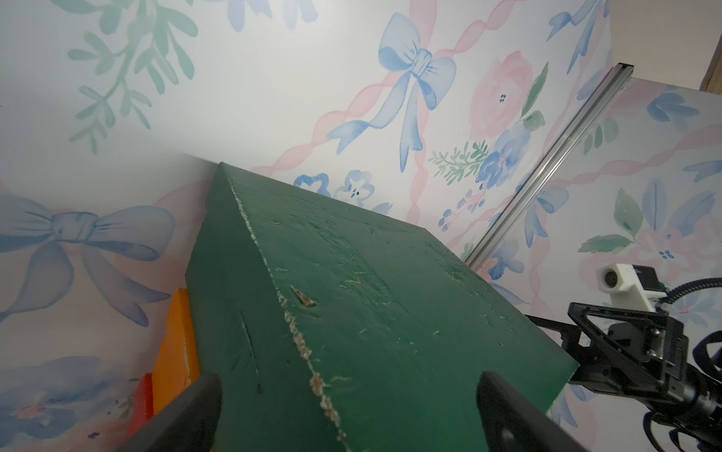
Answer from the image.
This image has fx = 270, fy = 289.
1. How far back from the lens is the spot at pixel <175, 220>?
Roughly 10 inches
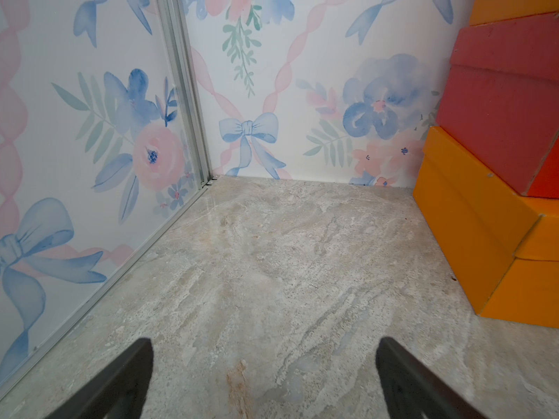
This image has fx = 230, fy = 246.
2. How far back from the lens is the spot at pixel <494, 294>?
Roughly 9 inches
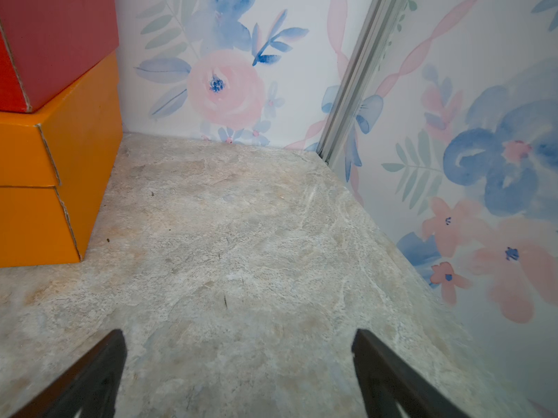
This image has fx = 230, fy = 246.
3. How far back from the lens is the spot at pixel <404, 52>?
Roughly 15 inches
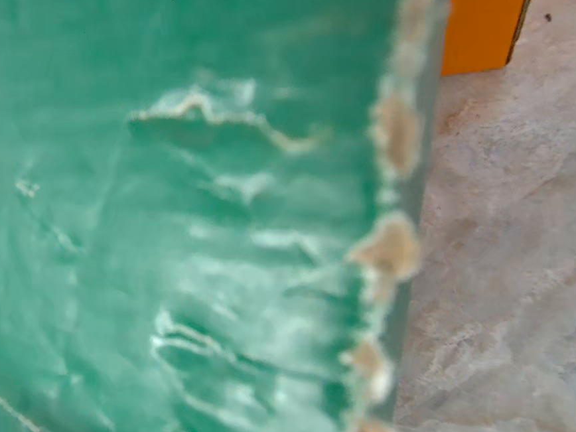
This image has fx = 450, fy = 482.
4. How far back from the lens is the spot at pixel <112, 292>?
Roughly 2 inches
